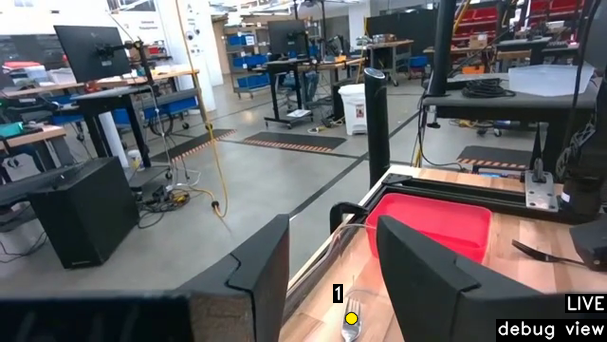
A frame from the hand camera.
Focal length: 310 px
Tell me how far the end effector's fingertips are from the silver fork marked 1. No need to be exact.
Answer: approximately 14in
